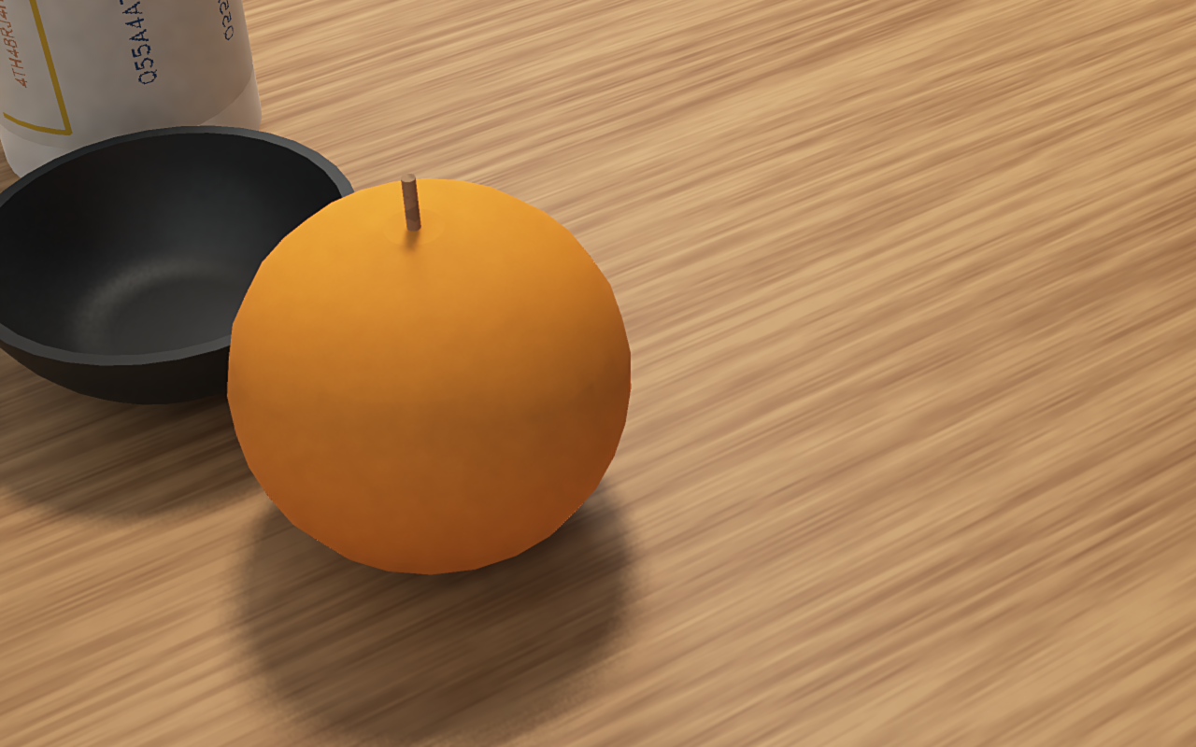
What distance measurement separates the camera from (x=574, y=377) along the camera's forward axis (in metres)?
0.280

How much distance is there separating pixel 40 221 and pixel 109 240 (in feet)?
0.054

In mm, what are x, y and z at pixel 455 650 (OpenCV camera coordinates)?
(-26, 50, 299)

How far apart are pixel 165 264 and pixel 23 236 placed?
0.032 meters

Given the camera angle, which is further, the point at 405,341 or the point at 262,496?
the point at 262,496

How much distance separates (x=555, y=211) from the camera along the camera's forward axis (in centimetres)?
40.0

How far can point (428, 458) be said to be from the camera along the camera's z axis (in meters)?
0.271

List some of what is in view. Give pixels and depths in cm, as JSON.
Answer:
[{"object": "bowl", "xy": [149, 255], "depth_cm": 38.0}]

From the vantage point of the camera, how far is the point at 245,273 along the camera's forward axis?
1.240 ft

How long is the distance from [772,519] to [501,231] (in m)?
0.083

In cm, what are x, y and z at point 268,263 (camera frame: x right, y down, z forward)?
(-5.8, -1.9, 29.2)

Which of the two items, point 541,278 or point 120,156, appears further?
point 120,156

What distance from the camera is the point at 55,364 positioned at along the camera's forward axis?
1.050 ft

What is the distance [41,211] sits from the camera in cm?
36.7

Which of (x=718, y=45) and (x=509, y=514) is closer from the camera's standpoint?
(x=509, y=514)

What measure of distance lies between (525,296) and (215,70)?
0.529ft

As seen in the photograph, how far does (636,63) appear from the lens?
0.451 metres

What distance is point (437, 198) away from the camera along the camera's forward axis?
290 millimetres
